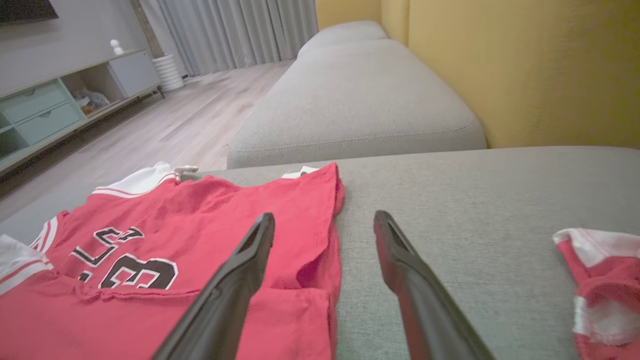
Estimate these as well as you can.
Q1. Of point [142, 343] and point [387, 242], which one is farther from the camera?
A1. Point [142, 343].

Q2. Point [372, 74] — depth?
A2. 69.1 centimetres.

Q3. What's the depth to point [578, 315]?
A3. 12.7 centimetres.

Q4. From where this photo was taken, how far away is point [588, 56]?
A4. 30.9 centimetres.

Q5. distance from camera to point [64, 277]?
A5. 22.1 centimetres.

